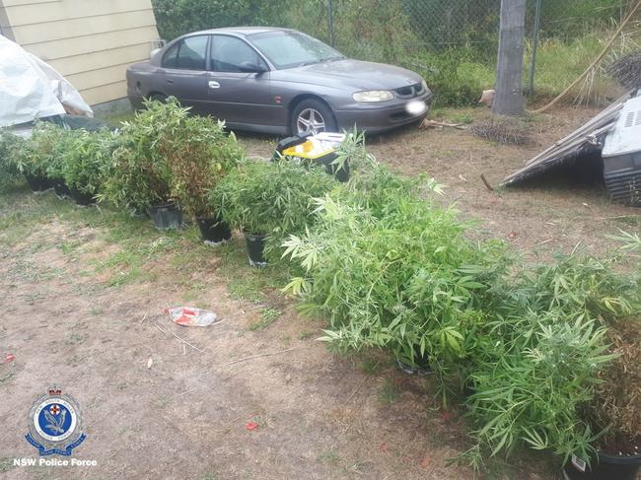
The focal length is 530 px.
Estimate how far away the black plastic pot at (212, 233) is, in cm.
469.5
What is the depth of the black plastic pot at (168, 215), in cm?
510.5
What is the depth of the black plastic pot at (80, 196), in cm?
589.5
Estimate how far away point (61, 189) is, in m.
6.197
